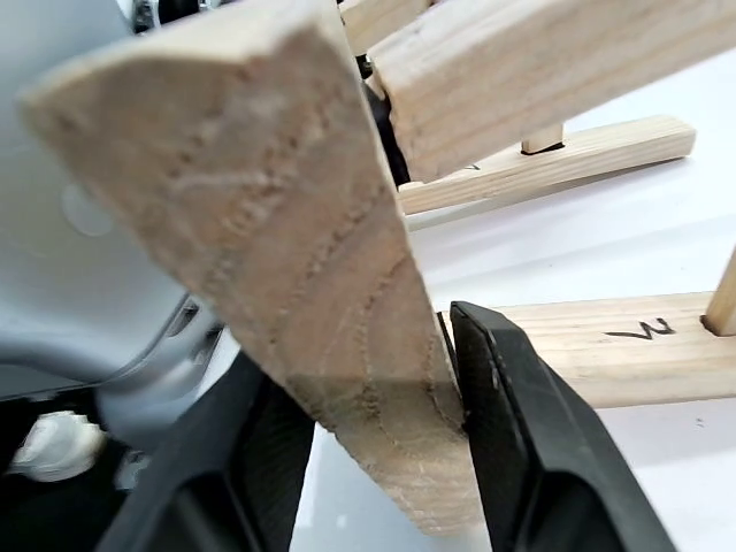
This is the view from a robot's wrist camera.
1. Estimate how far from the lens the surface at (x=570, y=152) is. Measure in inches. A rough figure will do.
~9 inches
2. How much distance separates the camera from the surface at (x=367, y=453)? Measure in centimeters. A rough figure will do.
~8 centimeters
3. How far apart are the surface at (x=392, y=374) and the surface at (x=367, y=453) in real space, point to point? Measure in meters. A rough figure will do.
~0.03 meters
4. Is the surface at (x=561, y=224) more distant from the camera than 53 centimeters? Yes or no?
no
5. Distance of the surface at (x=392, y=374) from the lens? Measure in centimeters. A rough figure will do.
~6 centimeters
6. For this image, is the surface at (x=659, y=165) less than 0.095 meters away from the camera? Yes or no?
no
